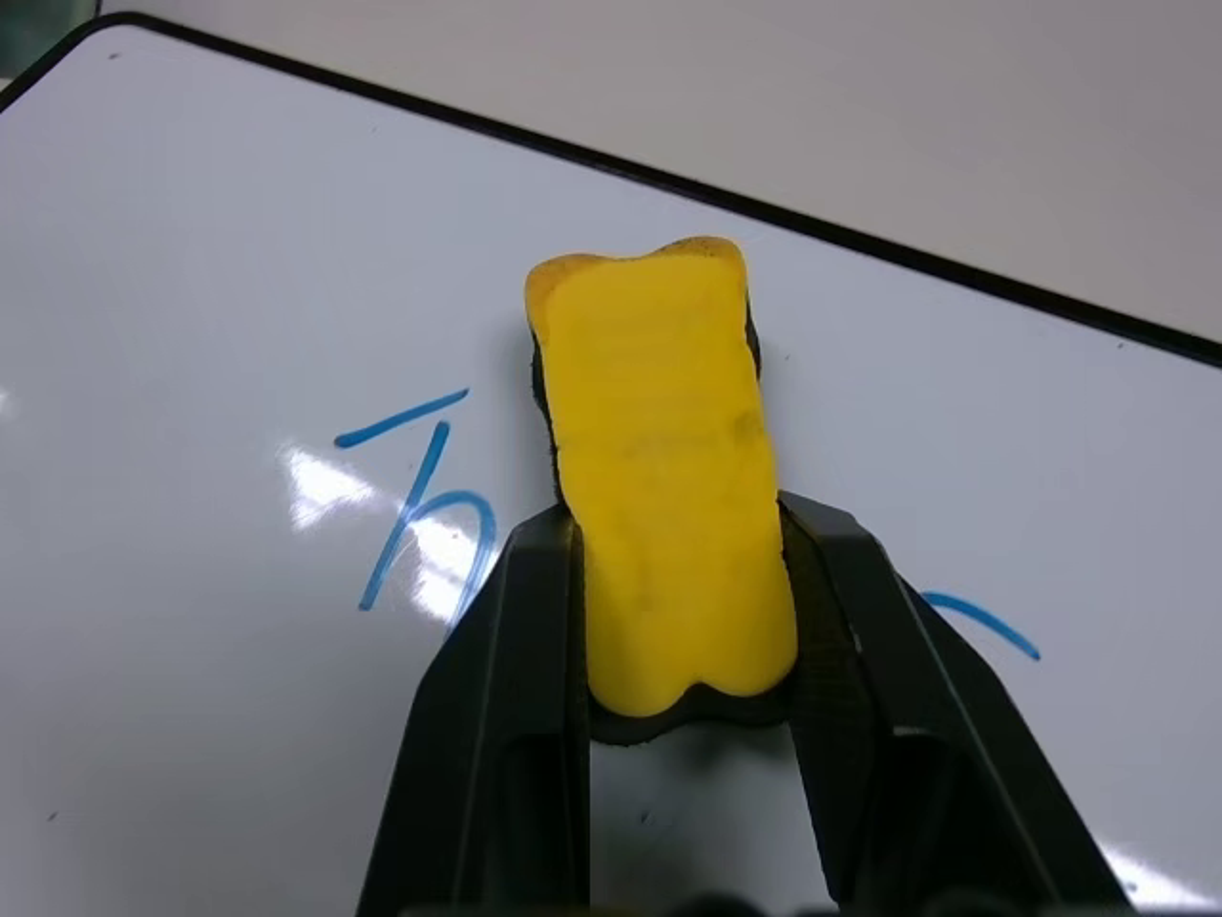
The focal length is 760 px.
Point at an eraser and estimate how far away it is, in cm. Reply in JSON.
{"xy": [659, 505], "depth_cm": 9.4}
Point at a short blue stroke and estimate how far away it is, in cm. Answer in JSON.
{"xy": [984, 619], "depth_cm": 10.6}
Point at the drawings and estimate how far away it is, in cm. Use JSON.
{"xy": [411, 505], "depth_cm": 12.2}
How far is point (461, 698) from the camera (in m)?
0.065
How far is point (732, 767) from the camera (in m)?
0.101
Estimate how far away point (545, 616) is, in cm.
7.3
